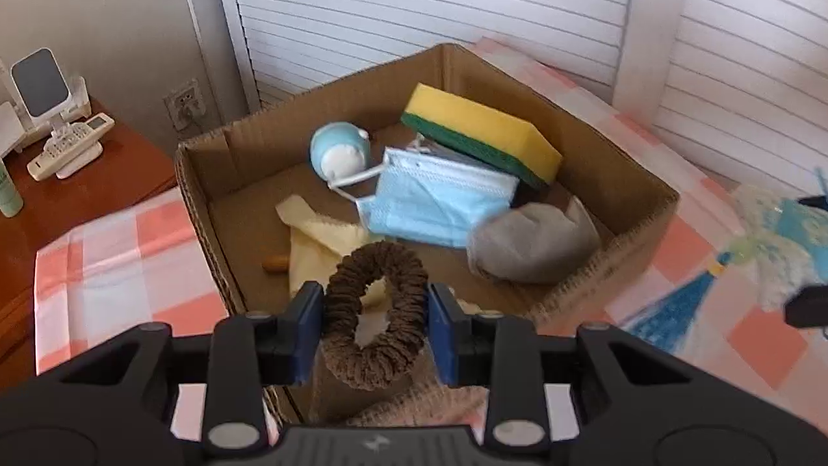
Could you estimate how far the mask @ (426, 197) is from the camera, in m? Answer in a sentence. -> The scene depth at the mask @ (426, 197) is 0.309 metres.
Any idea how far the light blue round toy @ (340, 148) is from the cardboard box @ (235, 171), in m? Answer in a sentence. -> The distance from the light blue round toy @ (340, 148) to the cardboard box @ (235, 171) is 0.091 metres.
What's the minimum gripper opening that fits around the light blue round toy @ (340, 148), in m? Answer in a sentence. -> The light blue round toy @ (340, 148) is roughly 0.044 metres across.
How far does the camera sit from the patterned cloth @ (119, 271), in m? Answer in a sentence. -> The estimated depth of the patterned cloth @ (119, 271) from the camera is 0.345 metres.
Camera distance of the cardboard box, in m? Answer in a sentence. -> The camera is separated from the cardboard box by 0.375 metres.
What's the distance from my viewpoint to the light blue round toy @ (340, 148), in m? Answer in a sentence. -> Looking through the camera, the light blue round toy @ (340, 148) is about 0.350 metres away.
